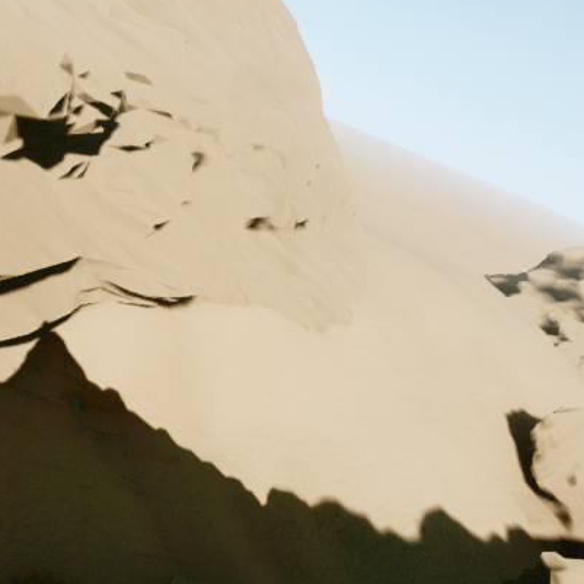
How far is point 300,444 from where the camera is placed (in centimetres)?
2375

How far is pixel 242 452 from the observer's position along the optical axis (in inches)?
831

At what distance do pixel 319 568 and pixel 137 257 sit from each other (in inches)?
569

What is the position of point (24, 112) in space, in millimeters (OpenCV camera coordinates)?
(-7333, -4908, 11765)

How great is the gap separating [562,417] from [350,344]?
46.4ft

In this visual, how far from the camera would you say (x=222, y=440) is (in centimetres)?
2083

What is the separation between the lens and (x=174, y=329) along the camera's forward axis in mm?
20527

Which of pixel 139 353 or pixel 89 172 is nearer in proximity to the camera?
pixel 89 172

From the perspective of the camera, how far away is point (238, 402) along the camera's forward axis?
74.6 feet

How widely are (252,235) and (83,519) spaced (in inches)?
663

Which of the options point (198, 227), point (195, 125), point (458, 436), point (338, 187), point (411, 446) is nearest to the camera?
point (195, 125)

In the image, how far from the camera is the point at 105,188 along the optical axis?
1777 centimetres

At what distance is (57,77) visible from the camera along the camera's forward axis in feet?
39.3

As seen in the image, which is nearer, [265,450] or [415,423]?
[265,450]

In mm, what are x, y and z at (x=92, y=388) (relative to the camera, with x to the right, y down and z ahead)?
(-7581, 3633, 16782)

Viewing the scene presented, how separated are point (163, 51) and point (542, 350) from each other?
2085 inches

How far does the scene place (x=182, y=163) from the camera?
2072 cm

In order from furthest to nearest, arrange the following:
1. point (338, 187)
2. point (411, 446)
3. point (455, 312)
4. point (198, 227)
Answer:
point (455, 312) → point (338, 187) → point (411, 446) → point (198, 227)

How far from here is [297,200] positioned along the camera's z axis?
27359 mm

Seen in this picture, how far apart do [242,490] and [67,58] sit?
17.1 m

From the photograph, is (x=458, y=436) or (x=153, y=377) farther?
(x=458, y=436)

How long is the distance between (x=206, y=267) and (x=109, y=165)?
662cm

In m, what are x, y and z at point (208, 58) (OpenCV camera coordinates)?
(-3.84, -10.60, 20.68)
